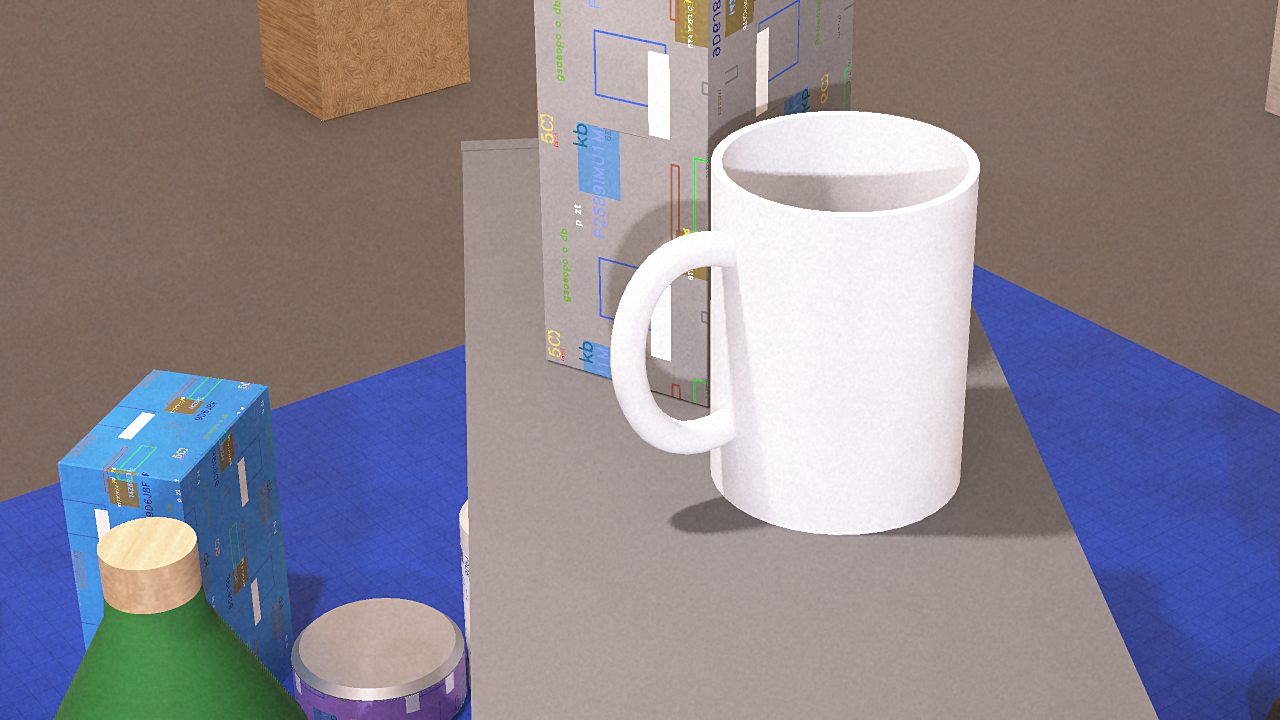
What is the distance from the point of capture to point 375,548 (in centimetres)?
127.4

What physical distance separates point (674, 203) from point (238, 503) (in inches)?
17.16

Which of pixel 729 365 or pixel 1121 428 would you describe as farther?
pixel 1121 428

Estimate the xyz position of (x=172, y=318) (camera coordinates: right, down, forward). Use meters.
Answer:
(-0.633, -0.056, 3.120)

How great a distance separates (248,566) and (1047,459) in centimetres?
49.3

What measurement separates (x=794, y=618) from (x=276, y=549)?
54.5cm

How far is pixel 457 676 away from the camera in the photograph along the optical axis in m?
1.13

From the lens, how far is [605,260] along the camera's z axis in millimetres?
742

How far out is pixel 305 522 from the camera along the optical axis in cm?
129.9

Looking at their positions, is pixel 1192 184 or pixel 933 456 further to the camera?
pixel 1192 184

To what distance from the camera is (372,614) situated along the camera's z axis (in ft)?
3.79

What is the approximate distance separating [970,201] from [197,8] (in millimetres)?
3736

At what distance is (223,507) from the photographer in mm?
1071

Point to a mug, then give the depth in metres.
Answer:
(824,321), 0.645 metres

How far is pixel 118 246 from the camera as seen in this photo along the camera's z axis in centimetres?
332.4

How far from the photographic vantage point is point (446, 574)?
125.1cm

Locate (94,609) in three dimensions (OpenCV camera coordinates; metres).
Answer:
(-0.254, 0.116, 1.075)

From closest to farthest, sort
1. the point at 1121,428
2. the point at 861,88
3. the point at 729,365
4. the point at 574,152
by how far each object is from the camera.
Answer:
the point at 729,365
the point at 574,152
the point at 1121,428
the point at 861,88
